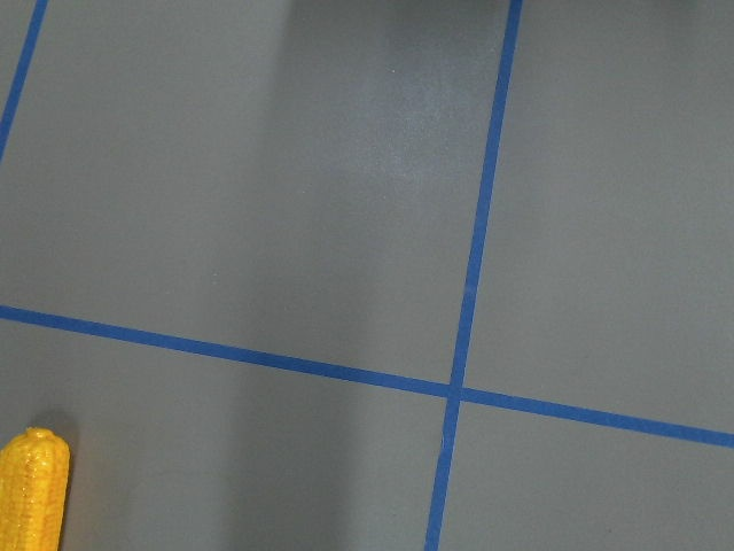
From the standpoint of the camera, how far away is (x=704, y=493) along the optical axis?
391 mm

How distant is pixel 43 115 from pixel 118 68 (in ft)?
0.242

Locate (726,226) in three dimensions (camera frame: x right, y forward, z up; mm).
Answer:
(284, 417, 37)

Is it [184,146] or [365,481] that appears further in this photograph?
[184,146]

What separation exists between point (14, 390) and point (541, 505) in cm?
41.4

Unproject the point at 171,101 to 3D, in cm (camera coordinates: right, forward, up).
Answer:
(-16.2, 43.9, 14.3)

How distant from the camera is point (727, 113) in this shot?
16.91 inches

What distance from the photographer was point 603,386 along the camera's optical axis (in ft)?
1.322

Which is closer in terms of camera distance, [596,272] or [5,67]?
[596,272]

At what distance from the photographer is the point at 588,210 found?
42.1 cm

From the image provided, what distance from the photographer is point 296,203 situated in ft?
1.398

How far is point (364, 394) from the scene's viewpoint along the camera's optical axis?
15.97 inches

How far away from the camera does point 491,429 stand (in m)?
0.400

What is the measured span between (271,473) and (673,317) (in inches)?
13.04

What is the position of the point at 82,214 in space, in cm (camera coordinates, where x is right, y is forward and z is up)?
(-23.1, 42.8, 4.8)

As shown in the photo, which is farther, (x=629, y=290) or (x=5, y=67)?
(x=5, y=67)

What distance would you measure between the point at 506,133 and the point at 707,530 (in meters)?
0.336

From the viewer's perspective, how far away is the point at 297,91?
43.8 centimetres

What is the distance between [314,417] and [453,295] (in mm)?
142

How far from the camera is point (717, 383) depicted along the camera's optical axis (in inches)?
15.81

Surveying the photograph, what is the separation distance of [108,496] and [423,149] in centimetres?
36.4
